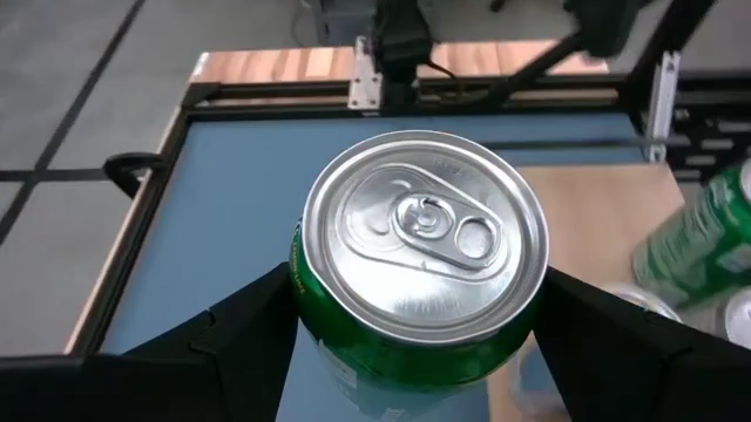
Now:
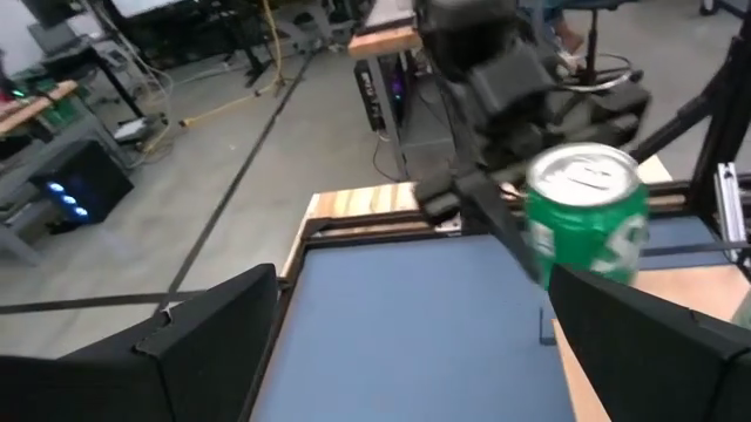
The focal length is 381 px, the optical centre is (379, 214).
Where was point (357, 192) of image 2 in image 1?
[257, 55]
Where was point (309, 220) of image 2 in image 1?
[193, 85]
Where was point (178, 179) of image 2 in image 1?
[35, 26]
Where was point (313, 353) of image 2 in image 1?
[193, 245]
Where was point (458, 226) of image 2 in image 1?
[375, 104]
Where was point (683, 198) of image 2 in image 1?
[615, 93]
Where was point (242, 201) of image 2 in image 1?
[128, 63]
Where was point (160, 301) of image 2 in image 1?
[25, 180]
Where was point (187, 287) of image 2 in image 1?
[60, 165]
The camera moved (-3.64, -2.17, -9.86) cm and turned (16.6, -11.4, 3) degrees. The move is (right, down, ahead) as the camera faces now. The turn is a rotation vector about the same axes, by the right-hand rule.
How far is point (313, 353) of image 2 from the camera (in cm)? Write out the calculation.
Match in image 1: (193, 245)
Lens distortion: small
With the camera's turn undone = (193, 245) rotated by (-16.6, 11.4, -3) degrees = (275, 364)
Disparity in x = 275 - 313 = -38 px
Pixels from centre = 275 - 379 = -104 px
Depth = (focal length * move right - pixels from centre * move ahead) / disparity = (381 * (-3.64) - (-104) * (-9.86)) / (-38) = (-1386.84 - 1025.44) / (-38) = -2412.28 / (-38) = 63.5 cm
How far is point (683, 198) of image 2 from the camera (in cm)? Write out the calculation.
Match in image 1: (615, 93)
Lens distortion: small
With the camera's turn undone = (615, 93) rotated by (-16.6, 11.4, -3) degrees = (713, 183)
Disparity in x = 713 - 683 = 30 px
Pixels from centre = 713 - 379 = 334 px
Depth = (focal length * move right - pixels from centre * move ahead) / disparity = (381 * (-3.64) - 334 * (-9.86)) / 30 = (-1386.84 - (-3293.24)) / 30 = 1906.4 / 30 = 63.5 cm
